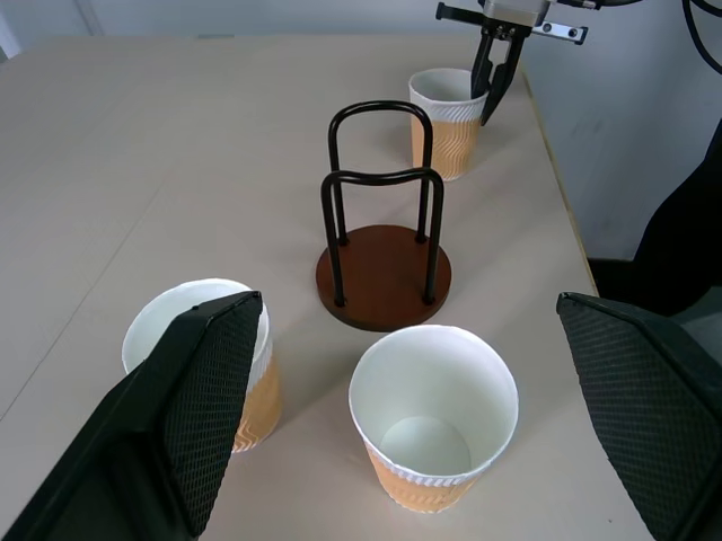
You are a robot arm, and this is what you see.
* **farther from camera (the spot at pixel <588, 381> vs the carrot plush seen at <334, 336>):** No carrot plush in view
* **estimated 3D distance, the spot at pixel <26, 170> to the spot at pixel <449, 158>:** 45.7 cm
* **the cups seen at <263, 395> depth (from camera):** 23.7 cm
* **spatial distance the spot at pixel <441, 334> to the spot at pixel <430, 92>:** 28.5 cm
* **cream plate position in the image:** Not in frame
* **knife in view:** False
